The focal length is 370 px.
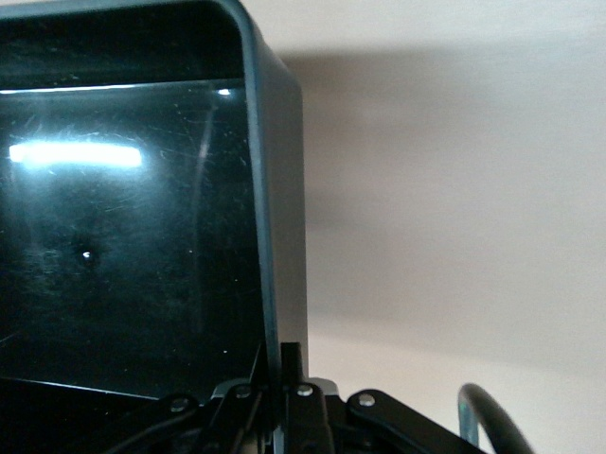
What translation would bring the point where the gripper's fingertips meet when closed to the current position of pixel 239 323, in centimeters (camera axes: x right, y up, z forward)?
(-3.5, -0.6, 8.7)

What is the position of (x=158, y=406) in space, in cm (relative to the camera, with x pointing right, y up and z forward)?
(-4.4, -5.3, 10.9)

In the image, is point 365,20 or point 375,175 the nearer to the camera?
point 365,20

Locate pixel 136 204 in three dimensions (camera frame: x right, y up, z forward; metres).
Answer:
(-0.112, 0.016, 0.242)

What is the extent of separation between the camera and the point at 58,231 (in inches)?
10.20

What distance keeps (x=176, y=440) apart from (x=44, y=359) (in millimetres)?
250

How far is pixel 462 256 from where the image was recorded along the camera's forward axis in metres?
0.300

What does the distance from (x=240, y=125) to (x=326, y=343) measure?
0.262m

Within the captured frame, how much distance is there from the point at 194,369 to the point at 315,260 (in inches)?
5.58

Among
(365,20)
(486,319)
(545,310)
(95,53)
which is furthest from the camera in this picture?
(486,319)

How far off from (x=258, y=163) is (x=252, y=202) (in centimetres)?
12.0

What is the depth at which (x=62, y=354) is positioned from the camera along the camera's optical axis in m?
0.282

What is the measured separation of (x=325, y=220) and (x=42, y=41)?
22.9 cm

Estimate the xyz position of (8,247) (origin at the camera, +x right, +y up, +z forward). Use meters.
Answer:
(-0.220, -0.014, 0.270)

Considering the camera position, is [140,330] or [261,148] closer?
[261,148]

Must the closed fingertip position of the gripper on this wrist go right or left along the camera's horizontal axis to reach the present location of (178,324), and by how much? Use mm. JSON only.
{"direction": "left", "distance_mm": 80}

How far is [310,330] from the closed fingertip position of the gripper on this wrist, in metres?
0.228

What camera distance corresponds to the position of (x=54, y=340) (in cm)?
28.1

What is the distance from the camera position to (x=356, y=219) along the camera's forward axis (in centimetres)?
31.5

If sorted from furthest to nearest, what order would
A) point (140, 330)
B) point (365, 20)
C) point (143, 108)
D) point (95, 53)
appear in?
point (140, 330) > point (365, 20) > point (143, 108) > point (95, 53)

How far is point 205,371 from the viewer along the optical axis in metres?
0.261

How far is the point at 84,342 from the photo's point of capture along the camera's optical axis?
0.909 ft

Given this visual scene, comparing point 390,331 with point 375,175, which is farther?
point 390,331

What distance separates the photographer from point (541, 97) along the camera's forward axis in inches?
9.21

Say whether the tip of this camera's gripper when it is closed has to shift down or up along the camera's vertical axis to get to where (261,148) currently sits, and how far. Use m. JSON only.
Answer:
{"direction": "up", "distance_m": 0.083}

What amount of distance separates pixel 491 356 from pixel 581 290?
0.097 metres

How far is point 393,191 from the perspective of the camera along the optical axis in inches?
11.56
